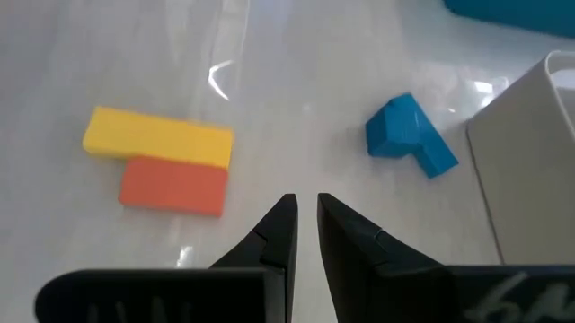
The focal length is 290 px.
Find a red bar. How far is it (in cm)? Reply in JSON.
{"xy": [172, 185], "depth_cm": 17.6}
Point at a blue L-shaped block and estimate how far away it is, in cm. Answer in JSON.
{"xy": [409, 134], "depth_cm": 21.8}
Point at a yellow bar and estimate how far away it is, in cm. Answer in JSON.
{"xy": [159, 135], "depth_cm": 18.5}
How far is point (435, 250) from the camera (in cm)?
21.6
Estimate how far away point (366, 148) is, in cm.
23.7
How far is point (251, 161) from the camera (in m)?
0.209
